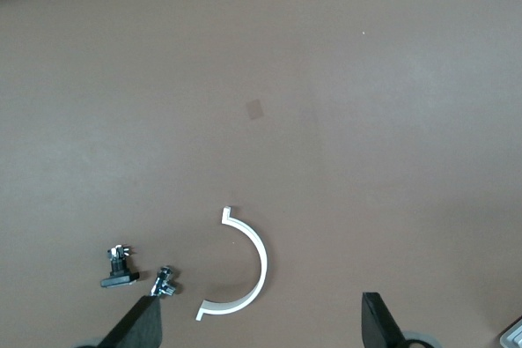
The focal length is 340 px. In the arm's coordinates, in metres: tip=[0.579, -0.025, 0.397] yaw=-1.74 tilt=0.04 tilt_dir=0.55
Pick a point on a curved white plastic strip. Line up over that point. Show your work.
Curved white plastic strip: pixel (209, 307)
Spot straight below the gripper: (284, 196)
Error right in the picture ≈ -0.129 m
Error up in the picture ≈ -0.182 m
Picture right, in the arm's axes = (cos(yaw), sin(yaw)) = (cos(-1.74), sin(-1.74)) = (-0.168, -0.986)
Picture up, in the arm's axes = (-sin(yaw), cos(yaw)) = (0.986, -0.168)
Move = error right × picture right + error up × picture up = -0.129 × (-0.168, -0.986) + (-0.182) × (0.986, -0.168) = (-0.158, 0.158) m
Target = tip + move = (0.579, -0.025) + (-0.158, 0.158) = (0.421, 0.133) m
Length of the move = √((-0.158)² + 0.158²) = 0.223 m
Already lined up (within 0.02 m)? 0.223 ≥ 0.02, so no
